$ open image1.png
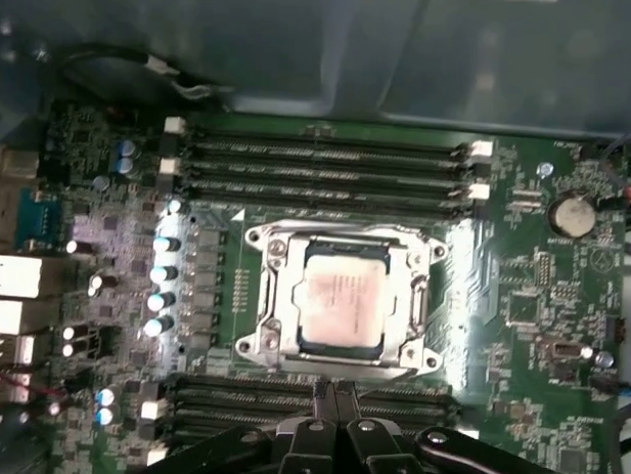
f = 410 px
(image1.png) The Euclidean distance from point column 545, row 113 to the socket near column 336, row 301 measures 13.2 centimeters.
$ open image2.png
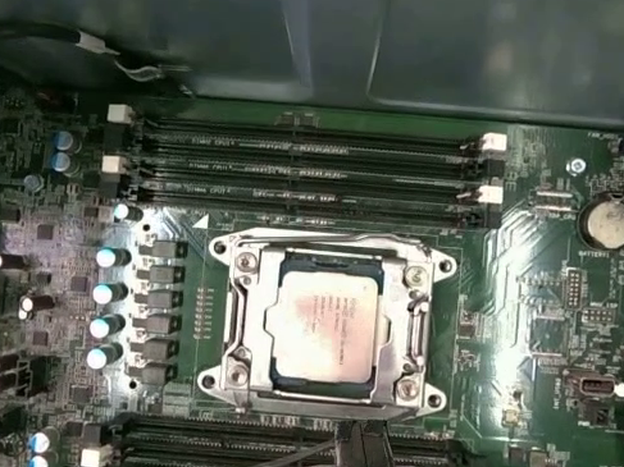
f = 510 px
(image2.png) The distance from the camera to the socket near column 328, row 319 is 20.6 centimeters.
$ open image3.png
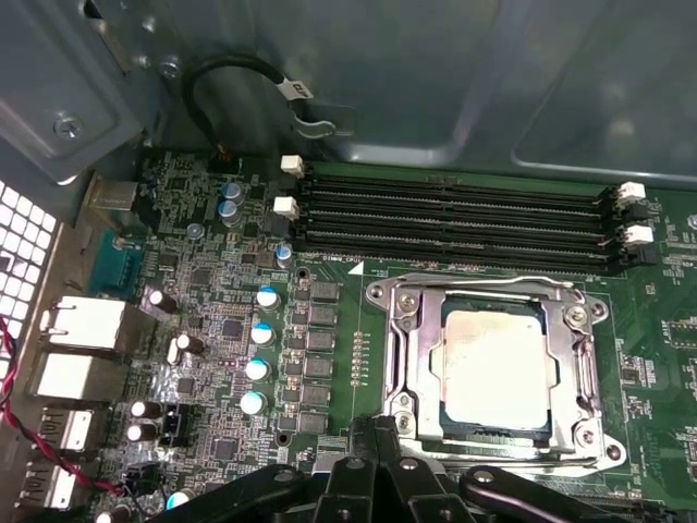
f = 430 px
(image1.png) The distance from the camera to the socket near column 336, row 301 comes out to 20.0 centimeters.
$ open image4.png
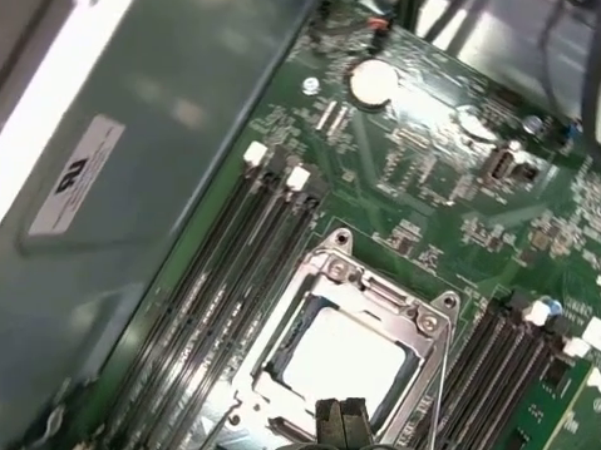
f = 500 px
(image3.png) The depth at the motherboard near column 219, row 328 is 17.9 centimeters.
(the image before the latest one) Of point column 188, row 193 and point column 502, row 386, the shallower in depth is point column 502, row 386.
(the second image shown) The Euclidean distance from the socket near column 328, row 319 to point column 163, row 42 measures 11.9 centimeters.
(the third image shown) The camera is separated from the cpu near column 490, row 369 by 16.8 centimeters.
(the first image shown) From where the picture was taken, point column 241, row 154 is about 20.8 centimeters away.
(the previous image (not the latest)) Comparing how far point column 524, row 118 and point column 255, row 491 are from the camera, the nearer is point column 255, row 491.
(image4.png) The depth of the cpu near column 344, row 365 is 21.6 centimeters.
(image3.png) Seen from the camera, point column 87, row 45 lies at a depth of 12.1 centimeters.
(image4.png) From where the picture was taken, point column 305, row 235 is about 22.4 centimeters away.
